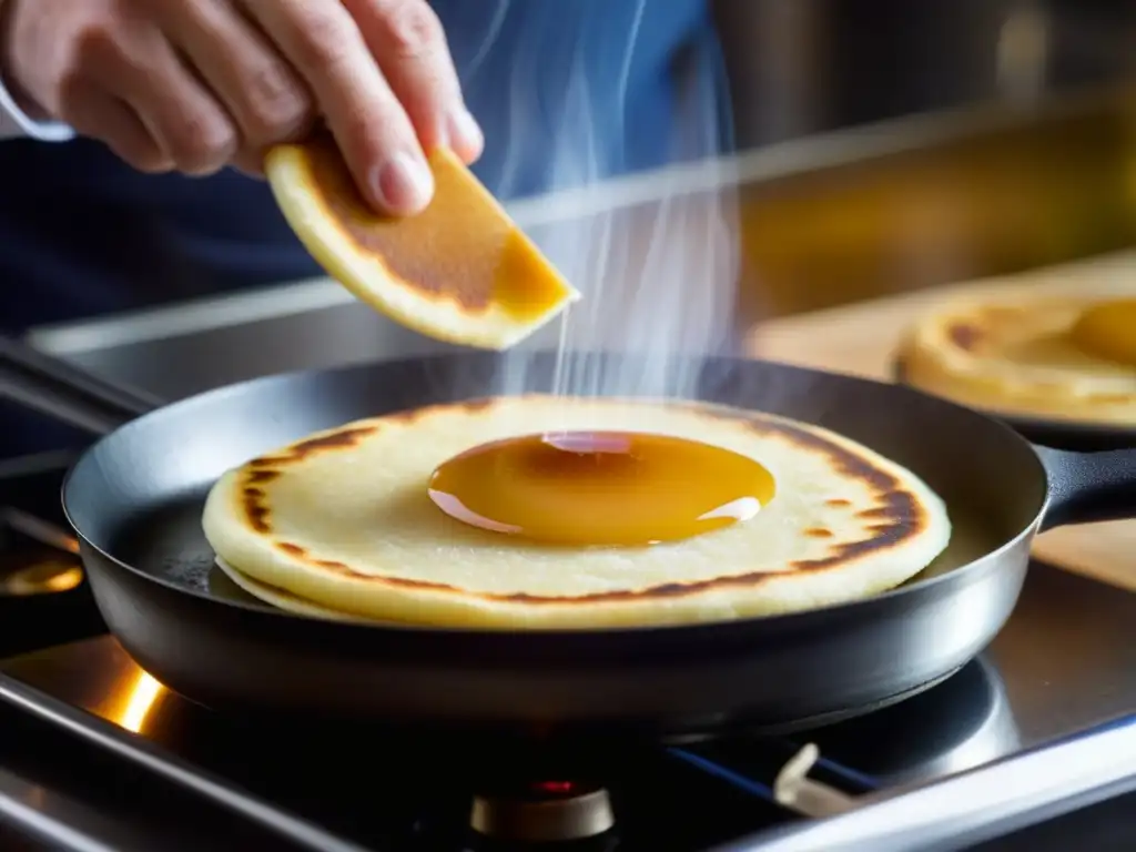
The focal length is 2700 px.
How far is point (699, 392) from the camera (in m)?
0.926
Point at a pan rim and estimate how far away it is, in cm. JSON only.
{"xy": [558, 636], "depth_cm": 63.9}
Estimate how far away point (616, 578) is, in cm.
72.1
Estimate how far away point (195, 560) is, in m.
0.801
